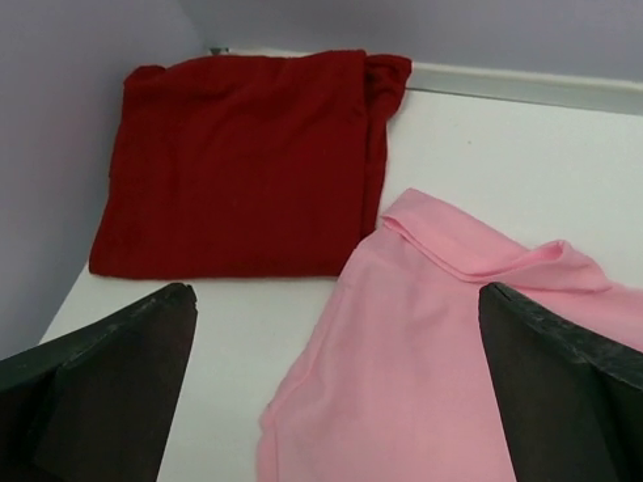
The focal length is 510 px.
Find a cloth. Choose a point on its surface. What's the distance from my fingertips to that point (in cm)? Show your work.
Where the fingertips would meet: at (337, 293), depth ≈ 14.9 cm
Cloth: at (246, 172), depth ≈ 42.5 cm
Forward = object depth − fingertip depth = 42.5 − 14.9 = 27.6 cm
Right of the fingertips ≈ -8.6 cm
Down from the fingertips ≈ -7.1 cm
Total distance = √(forward² + right² + down²) = √(27.6² + (-8.6)² + (-7.1)²) = 29.8 cm
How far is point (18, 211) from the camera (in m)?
0.41
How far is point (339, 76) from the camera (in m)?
0.43
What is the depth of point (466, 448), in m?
0.31
